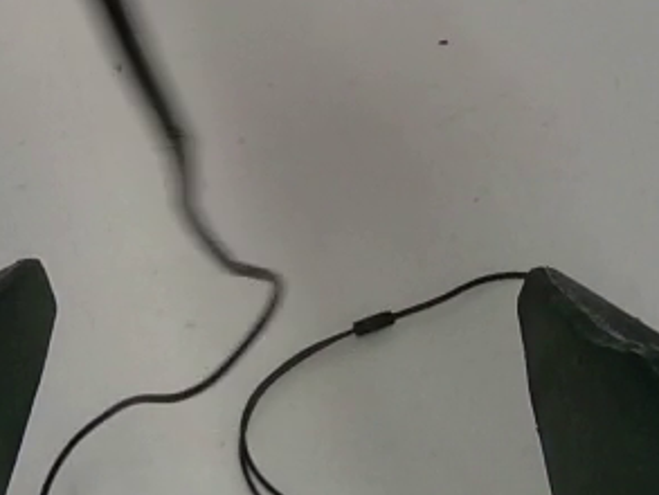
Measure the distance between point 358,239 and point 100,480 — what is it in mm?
181

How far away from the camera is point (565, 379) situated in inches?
5.06

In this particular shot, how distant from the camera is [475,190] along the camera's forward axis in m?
0.50

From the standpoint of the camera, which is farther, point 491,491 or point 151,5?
point 151,5

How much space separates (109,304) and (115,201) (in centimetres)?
6.9

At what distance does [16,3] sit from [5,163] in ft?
0.49

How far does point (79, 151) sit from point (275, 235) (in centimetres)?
13.8

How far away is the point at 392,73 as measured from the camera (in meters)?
0.56

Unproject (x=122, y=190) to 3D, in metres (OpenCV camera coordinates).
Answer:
(-0.121, -0.034, 0.512)

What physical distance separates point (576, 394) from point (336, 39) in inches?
18.87

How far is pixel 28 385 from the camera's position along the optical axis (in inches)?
5.66

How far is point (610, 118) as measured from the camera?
529mm

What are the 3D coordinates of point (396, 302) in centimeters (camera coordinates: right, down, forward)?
(3.5, 2.8, 46.4)

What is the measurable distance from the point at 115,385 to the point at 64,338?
4.1 cm

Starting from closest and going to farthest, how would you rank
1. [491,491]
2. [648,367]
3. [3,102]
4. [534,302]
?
1. [648,367]
2. [534,302]
3. [491,491]
4. [3,102]

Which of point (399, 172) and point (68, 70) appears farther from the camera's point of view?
point (68, 70)

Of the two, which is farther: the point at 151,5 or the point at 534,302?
the point at 151,5

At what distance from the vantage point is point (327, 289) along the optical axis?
1.541 ft

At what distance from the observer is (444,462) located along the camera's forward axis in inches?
16.37

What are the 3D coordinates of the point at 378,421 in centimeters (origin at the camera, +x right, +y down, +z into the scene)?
(2.4, 8.3, 42.8)

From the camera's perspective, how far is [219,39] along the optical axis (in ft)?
1.90

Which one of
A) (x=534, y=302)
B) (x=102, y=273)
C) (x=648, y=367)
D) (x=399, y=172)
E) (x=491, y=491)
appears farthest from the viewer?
(x=399, y=172)

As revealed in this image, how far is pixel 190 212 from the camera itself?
0.50 metres
